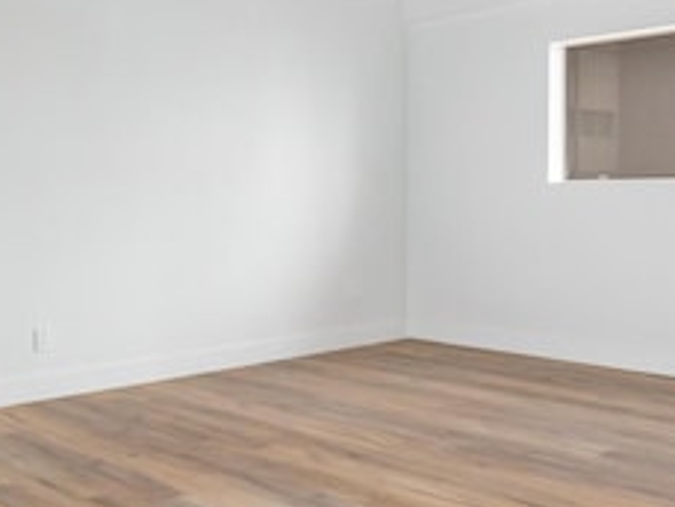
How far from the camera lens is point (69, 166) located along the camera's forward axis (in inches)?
180

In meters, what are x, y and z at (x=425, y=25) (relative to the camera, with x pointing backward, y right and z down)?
(-6.46, 0.61, -1.65)

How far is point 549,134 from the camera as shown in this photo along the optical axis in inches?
231

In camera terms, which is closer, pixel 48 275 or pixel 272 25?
pixel 48 275

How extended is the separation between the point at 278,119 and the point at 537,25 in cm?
178

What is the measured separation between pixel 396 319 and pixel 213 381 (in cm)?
197

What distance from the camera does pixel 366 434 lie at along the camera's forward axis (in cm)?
401

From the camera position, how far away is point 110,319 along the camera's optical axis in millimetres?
4814

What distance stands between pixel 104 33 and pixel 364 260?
2522 millimetres

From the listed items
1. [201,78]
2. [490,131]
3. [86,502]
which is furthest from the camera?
[490,131]

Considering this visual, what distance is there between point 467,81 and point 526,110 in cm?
51

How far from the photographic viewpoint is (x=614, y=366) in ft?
18.5

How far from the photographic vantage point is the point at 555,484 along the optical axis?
11.1ft

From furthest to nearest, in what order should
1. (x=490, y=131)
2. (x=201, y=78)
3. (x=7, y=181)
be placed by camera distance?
1. (x=490, y=131)
2. (x=201, y=78)
3. (x=7, y=181)

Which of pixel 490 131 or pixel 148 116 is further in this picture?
pixel 490 131

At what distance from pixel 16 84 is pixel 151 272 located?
1.30 metres

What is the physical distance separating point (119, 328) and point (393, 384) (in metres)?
1.53

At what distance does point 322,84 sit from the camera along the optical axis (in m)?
5.99

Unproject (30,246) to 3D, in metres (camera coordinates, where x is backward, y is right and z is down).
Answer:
(-4.44, -1.57, -0.04)

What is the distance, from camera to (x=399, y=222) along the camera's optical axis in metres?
6.63

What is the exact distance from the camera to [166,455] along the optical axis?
3.61 meters

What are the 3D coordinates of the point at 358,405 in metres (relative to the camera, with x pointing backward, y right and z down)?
(-4.55, 0.08, 0.74)

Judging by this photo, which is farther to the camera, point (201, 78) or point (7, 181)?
point (201, 78)
